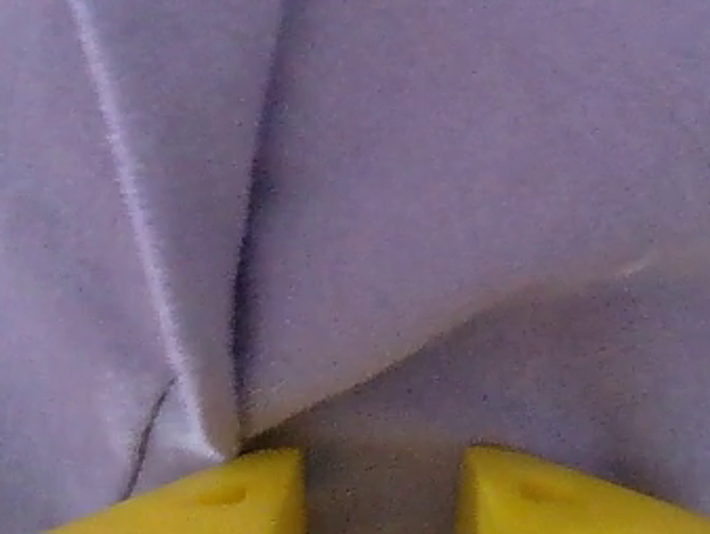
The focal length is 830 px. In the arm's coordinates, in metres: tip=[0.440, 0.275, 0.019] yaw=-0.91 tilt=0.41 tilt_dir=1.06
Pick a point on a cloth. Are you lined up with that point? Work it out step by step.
Cloth: at (532, 62)
Spot straight below the gripper: (384, 490)
Error right in the picture ~ 0.016 m
Error up in the picture ~ 0.048 m
Picture right, in the arm's axes = (cos(yaw), sin(yaw)) = (cos(-0.91), sin(-0.91)) = (0.614, -0.790)
Picture up, in the arm's axes = (-sin(yaw), cos(yaw)) = (0.790, 0.614)
Move = error right * picture right + error up * picture up = 0.016 * (0.614, -0.790) + 0.048 * (0.790, 0.614) = (0.048, 0.017) m
Target = tip + move = (0.440, 0.275) + (0.048, 0.017) = (0.488, 0.292) m
Length of the move = sqrt(0.048**2 + 0.017**2) = 0.051 m
Lined up (within 0.02 m)? 0.051 >= 0.02, so no
